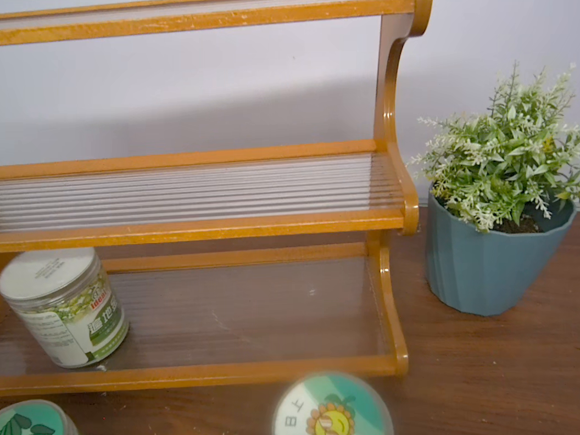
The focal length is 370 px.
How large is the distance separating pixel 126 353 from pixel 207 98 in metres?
0.365

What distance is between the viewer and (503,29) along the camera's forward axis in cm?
49.1

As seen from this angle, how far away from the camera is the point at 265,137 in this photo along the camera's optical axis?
601 mm

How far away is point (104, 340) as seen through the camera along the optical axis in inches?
14.71

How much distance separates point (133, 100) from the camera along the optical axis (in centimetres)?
60.0

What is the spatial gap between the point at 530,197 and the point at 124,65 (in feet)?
1.819

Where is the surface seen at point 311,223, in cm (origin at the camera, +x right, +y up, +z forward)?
(1.8, -0.6, 30.5)

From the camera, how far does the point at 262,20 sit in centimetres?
26.9

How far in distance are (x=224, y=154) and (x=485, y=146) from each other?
0.258m

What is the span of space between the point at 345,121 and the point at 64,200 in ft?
1.276

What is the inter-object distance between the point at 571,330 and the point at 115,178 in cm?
52.5

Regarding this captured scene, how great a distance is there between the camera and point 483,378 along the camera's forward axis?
0.365m

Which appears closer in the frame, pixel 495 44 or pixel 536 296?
pixel 536 296

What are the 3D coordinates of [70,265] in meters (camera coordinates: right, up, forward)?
(-0.209, -0.043, 0.347)

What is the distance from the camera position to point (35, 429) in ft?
0.834

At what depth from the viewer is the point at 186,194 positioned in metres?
0.361

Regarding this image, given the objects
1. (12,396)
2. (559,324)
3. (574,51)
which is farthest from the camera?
(574,51)

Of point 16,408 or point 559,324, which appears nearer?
point 16,408

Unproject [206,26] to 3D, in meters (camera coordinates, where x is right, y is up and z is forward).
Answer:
(-0.057, 0.119, 0.265)

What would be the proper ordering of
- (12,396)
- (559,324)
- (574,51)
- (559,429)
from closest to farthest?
(559,429) → (12,396) → (559,324) → (574,51)

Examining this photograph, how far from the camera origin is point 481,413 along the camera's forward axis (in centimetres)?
33.6

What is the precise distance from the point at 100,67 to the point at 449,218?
21.09 inches

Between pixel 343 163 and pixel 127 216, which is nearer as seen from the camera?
pixel 127 216
